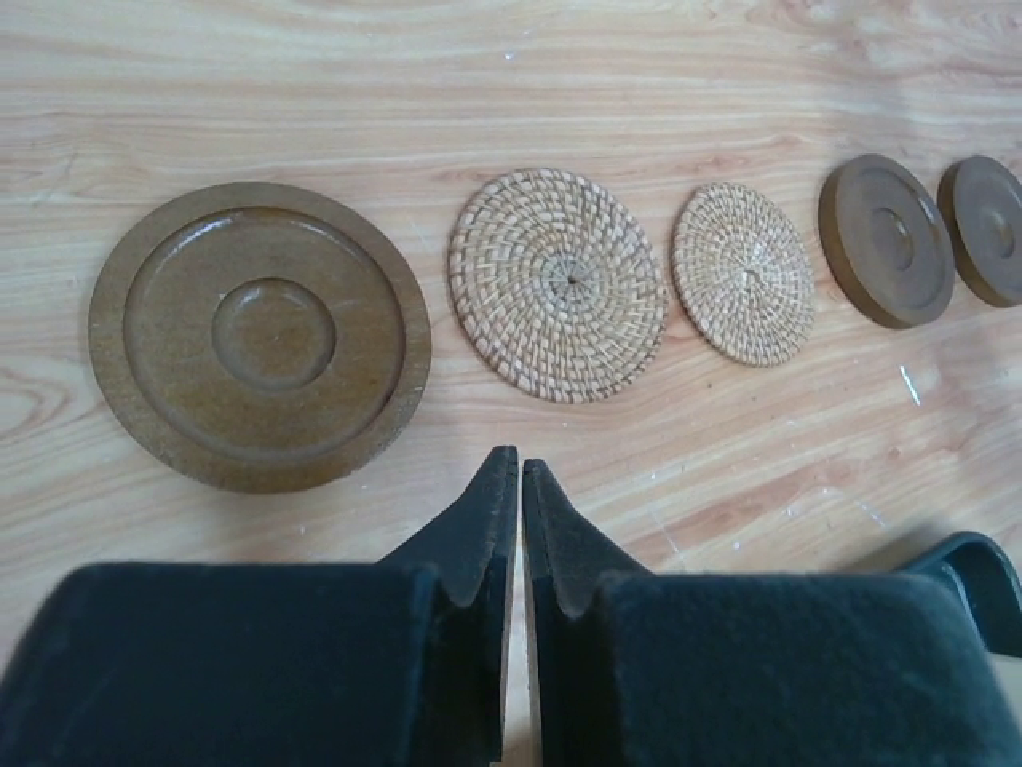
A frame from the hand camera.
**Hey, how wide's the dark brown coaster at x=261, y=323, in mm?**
108 mm

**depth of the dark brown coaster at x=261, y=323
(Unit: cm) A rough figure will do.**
21 cm

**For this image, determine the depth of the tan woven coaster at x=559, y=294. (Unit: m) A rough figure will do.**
0.27 m

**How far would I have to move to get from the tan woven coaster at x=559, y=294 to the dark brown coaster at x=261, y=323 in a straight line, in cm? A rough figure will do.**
12 cm

